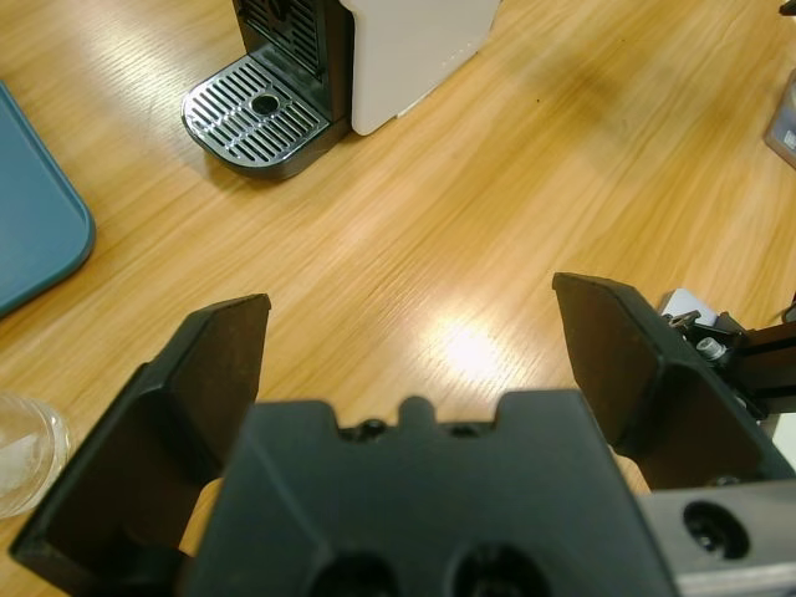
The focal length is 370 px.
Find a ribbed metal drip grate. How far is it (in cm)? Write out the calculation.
Position in the image: (241, 112)
Edges: (206, 81), (290, 153)
Span in pixels = sqrt((290 - 206)^2 + (153 - 81)^2) = 111 px
Real span: about 7.8 cm
Distance = focal length * real span / span in pixels = 370 * 7.8 / 111 = 26.0 cm
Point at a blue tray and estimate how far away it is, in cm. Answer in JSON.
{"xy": [45, 220], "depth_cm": 23.1}
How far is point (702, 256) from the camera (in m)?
0.331
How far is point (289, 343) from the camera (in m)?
0.242
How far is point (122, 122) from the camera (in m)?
0.262
